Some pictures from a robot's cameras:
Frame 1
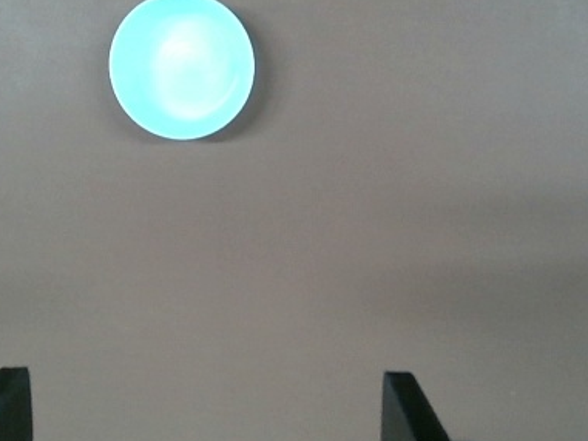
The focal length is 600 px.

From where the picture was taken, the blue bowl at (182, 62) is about 50.7cm away.
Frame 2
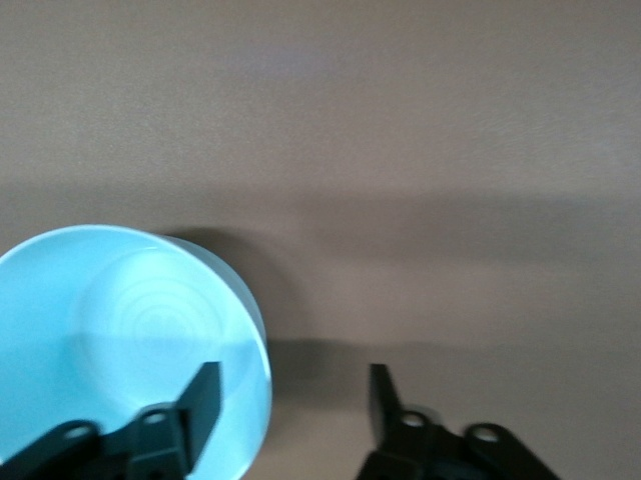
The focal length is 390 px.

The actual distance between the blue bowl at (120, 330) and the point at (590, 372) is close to 21.7cm.
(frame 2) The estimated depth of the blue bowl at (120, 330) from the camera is 17.8cm.
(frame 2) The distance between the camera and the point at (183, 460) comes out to 9.1cm.
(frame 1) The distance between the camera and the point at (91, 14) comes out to 50.3cm.
